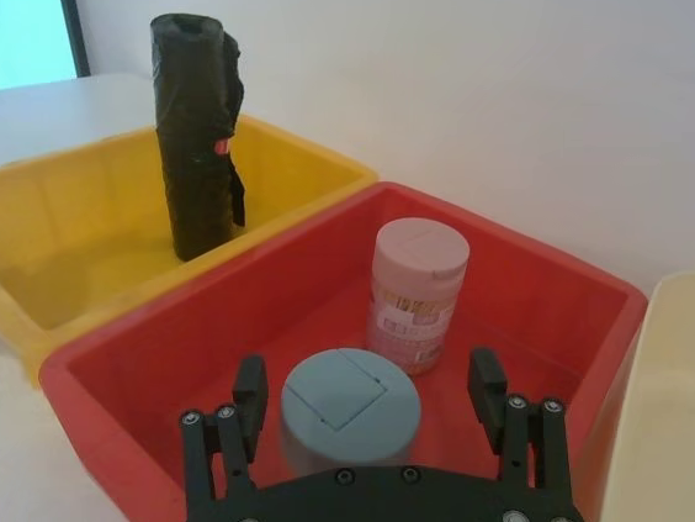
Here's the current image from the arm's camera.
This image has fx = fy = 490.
distance between the yellow bin at x=63, y=230 and the pink-capped jar at x=415, y=291 ... 10.5 in.
distance between the blue-lidded jar at x=349, y=409 and the garbage bag at x=197, y=131 ... 8.2 in.
distance between point x=256, y=352 and point x=243, y=140 ... 7.8 in.
distance between point x=120, y=167 and point x=381, y=32 ... 9.3 in.
distance between point x=515, y=80 and point x=174, y=236 ... 10.6 in.
far object the blue-lidded jar at x=349, y=409 vs the garbage bag at x=197, y=131 ... The garbage bag.
distance camera to the yellow bin at x=63, y=230 ... 13.8 in.
